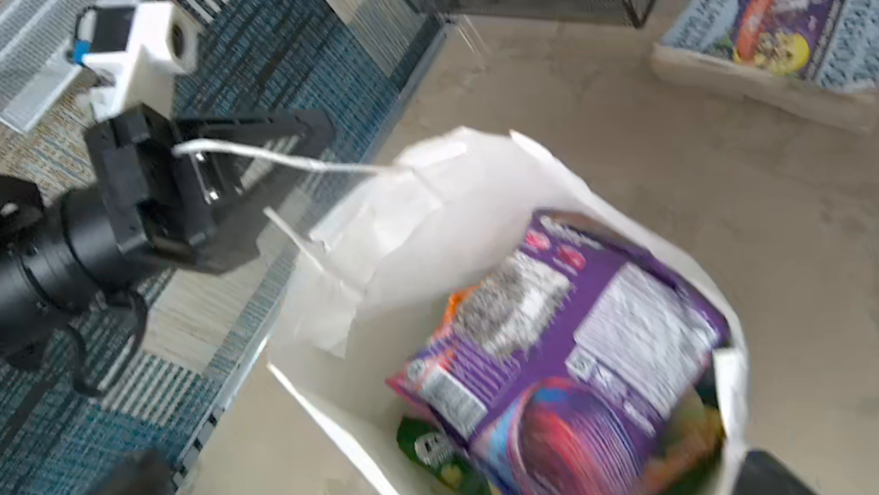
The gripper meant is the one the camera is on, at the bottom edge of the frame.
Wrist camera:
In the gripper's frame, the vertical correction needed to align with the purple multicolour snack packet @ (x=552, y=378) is 13.6cm down.
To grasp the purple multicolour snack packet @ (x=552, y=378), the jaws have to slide right.
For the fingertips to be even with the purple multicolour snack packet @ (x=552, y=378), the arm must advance 15.4cm.
